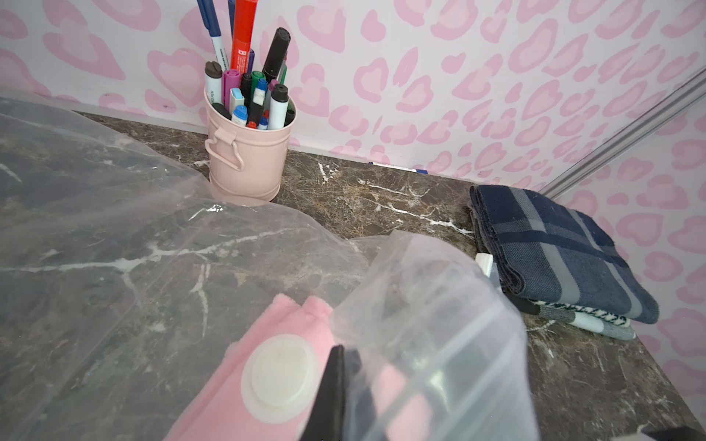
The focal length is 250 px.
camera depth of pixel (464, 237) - 0.457 m
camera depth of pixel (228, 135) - 0.239 m
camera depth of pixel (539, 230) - 0.405 m
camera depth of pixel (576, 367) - 0.382 m
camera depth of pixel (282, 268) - 0.293 m
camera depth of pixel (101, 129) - 0.306 m
